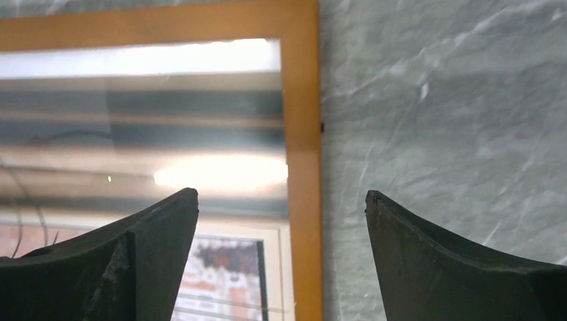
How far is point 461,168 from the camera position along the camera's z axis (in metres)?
0.190

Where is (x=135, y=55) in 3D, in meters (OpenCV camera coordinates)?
(-0.090, -0.064, 0.195)

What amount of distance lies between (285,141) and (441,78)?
0.097 m

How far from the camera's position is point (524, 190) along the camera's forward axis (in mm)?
188

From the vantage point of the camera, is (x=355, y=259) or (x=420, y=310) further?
(x=355, y=259)

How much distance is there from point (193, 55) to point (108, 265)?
14.1 centimetres

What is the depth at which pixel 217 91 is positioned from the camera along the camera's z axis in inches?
7.61

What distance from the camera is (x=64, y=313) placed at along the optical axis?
65mm

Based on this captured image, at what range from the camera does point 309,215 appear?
207 mm

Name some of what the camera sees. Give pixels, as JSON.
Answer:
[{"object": "glass", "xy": [219, 171]}]

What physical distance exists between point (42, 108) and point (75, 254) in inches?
8.10

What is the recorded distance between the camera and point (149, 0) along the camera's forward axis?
0.191 metres

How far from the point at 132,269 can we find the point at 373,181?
0.152m

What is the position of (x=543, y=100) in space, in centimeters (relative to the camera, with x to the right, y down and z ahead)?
(14.4, -3.3, 16.9)

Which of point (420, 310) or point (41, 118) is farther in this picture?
point (41, 118)

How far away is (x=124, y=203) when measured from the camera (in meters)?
0.237

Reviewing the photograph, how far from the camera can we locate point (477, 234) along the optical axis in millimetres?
203

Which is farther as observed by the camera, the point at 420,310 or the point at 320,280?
the point at 320,280
